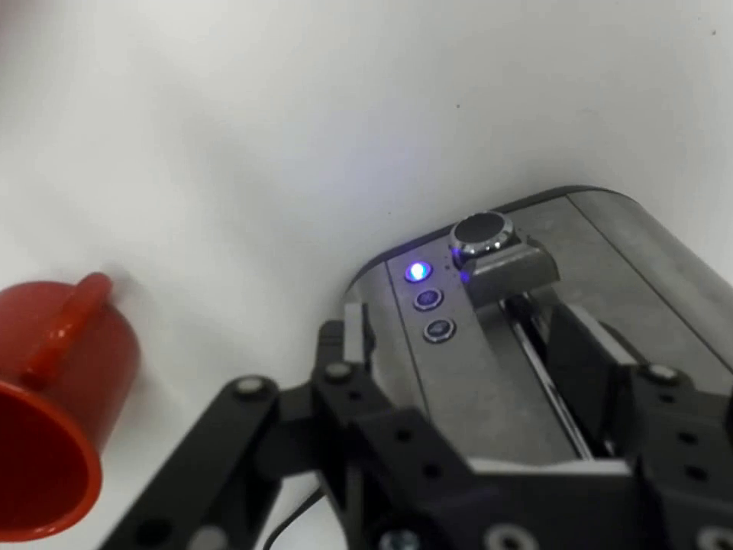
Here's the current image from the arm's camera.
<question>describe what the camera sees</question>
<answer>A black gripper is over a grey toaster with a lit blue button, with a red mug lying on its side to the left on a white surface.</answer>
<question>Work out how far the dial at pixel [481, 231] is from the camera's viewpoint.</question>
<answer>Approx. 20.6 centimetres.</answer>
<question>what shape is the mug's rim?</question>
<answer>round, like a circle</answer>
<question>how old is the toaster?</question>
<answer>can't tell from a photo</answer>
